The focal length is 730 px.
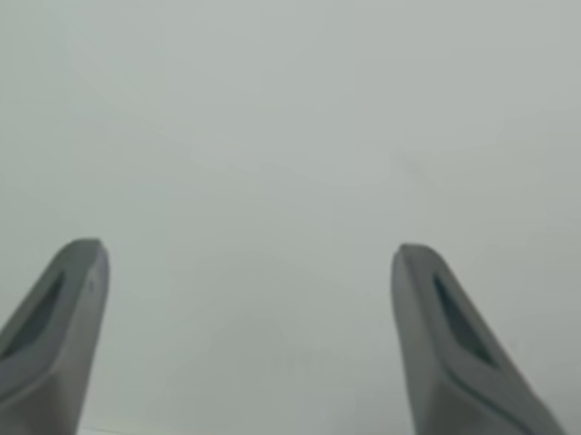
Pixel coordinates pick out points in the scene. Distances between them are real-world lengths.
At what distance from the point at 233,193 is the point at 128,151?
0.338 feet

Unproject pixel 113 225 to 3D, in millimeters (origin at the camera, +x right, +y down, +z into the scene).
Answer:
(-171, 7, 692)

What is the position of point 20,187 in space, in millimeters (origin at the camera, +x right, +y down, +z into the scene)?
(-260, -30, 686)

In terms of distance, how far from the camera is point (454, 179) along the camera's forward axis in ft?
2.096

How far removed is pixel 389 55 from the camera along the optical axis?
59.8 cm

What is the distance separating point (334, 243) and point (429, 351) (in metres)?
0.586

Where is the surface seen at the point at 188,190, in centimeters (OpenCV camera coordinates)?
(-9.5, -2.6, 66.9)

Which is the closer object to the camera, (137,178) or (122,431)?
(137,178)

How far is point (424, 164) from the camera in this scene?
63.5cm

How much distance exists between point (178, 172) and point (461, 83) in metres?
0.259

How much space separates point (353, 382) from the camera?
2.434ft

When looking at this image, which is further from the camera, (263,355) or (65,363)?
(263,355)

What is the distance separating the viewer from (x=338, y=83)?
0.613 meters

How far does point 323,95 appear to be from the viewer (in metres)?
0.618

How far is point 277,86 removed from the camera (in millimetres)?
620

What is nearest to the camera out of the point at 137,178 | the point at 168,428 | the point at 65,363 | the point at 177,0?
the point at 65,363

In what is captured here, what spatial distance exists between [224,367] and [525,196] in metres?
0.343

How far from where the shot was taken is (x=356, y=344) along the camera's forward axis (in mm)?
722

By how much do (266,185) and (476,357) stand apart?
57.3cm

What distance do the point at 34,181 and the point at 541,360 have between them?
0.513m

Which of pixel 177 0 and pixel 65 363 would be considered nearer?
pixel 65 363

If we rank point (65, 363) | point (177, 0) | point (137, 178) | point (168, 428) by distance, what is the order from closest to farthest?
1. point (65, 363)
2. point (177, 0)
3. point (137, 178)
4. point (168, 428)

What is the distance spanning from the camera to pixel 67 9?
0.609m
